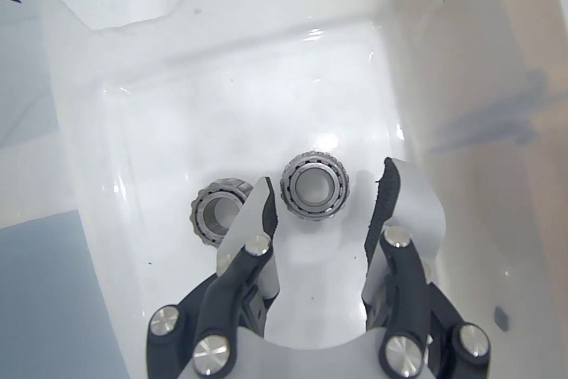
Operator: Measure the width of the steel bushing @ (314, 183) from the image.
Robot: about 1.4in
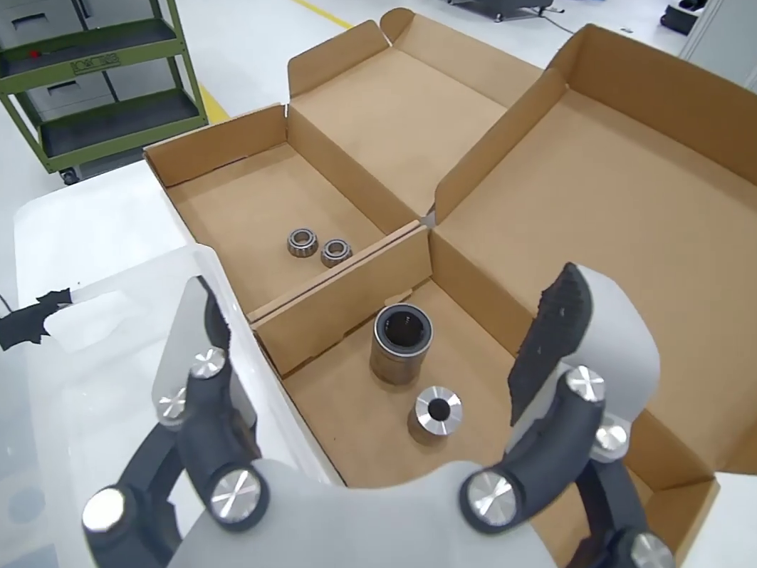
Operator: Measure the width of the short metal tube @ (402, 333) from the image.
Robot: about 1.8in
